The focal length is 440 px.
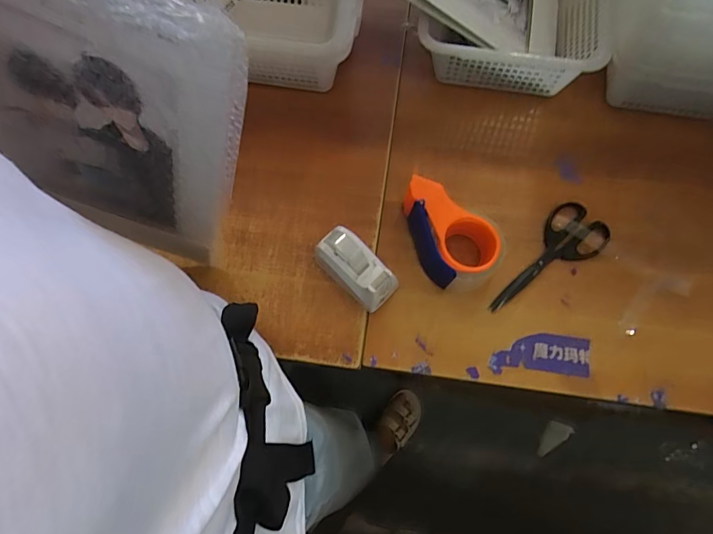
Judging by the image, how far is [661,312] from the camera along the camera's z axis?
56.8 cm

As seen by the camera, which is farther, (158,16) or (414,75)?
(414,75)

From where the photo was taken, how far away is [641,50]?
560 millimetres

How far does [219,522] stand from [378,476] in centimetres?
105.5

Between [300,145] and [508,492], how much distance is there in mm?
1025

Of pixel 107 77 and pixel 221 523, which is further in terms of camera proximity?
pixel 107 77

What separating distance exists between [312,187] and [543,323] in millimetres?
374

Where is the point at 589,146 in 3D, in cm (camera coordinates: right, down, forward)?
(34.1, -17.6, 64.2)

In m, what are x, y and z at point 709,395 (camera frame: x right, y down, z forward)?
(0.430, 0.157, 0.536)

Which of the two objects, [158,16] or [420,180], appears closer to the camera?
[158,16]

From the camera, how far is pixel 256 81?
71.5cm

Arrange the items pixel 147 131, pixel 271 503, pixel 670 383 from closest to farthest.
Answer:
pixel 271 503 < pixel 147 131 < pixel 670 383

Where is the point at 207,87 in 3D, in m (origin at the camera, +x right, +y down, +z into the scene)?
(-0.112, -0.135, 0.332)

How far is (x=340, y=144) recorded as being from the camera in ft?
2.30

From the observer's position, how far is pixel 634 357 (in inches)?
21.70

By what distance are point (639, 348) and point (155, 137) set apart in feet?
1.98

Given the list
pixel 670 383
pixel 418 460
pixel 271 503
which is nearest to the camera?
pixel 271 503

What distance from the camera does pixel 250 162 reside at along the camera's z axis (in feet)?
2.25

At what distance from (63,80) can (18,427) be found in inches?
12.90

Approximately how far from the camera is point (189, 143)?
15.85 inches

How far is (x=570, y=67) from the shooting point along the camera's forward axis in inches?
24.29

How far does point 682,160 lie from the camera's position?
2.098ft

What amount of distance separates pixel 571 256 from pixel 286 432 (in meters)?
0.44
